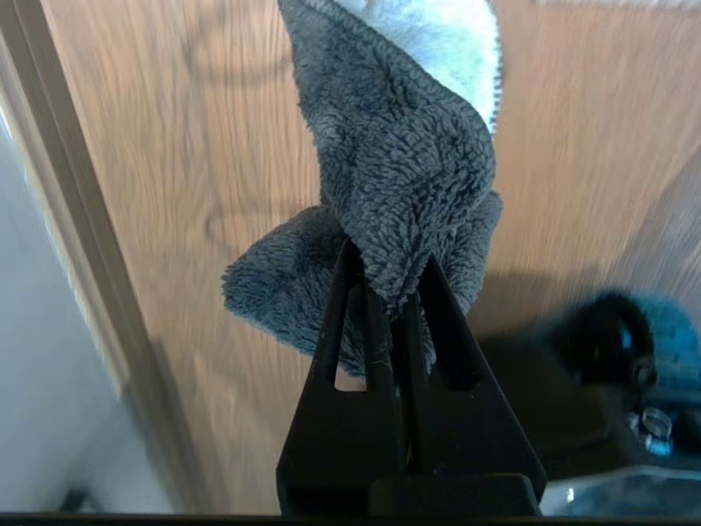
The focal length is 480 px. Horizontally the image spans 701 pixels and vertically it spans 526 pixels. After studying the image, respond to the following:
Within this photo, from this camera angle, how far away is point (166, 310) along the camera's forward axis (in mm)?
595

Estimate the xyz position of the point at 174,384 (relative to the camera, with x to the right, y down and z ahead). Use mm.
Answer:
(-254, 176, 682)

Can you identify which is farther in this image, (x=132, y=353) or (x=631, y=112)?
(x=132, y=353)

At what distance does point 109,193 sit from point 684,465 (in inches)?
22.46

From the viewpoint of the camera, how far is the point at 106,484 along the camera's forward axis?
568 mm

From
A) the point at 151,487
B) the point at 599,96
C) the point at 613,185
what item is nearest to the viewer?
the point at 599,96

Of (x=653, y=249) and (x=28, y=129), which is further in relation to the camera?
(x=653, y=249)

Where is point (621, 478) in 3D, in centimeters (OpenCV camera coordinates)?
(20.2, 16.1, 35.3)

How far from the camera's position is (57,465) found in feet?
1.538

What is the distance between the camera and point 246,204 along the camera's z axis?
1.649 feet

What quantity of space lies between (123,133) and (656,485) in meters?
0.543

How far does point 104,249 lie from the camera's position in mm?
508

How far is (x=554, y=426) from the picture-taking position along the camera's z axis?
0.399 meters

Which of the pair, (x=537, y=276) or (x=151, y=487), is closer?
(x=537, y=276)

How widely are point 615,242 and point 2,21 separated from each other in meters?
0.594

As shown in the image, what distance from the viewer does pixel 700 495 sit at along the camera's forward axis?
36.0 cm

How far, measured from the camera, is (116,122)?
0.447 m

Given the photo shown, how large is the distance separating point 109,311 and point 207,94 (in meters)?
0.267

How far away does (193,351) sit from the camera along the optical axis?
0.640 metres

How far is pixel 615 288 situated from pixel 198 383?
1.842 feet

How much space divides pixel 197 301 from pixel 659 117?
526 mm

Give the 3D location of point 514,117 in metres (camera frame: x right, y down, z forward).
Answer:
(0.150, -0.133, 0.442)

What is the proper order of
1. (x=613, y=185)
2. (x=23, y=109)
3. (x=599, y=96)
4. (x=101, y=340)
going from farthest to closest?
(x=101, y=340)
(x=613, y=185)
(x=599, y=96)
(x=23, y=109)
